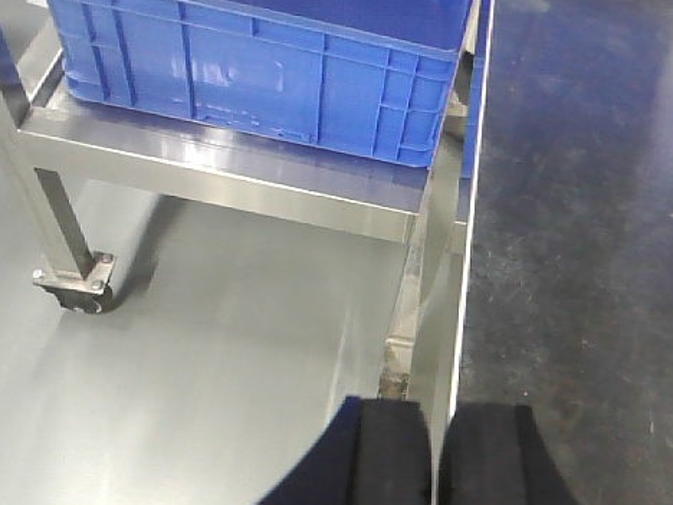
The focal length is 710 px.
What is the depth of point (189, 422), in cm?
103.5
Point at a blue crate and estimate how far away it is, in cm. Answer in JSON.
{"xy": [250, 66], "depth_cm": 73.3}
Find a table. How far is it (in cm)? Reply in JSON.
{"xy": [666, 269], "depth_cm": 28.5}
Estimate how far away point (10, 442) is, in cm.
98.0
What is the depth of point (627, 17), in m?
0.37
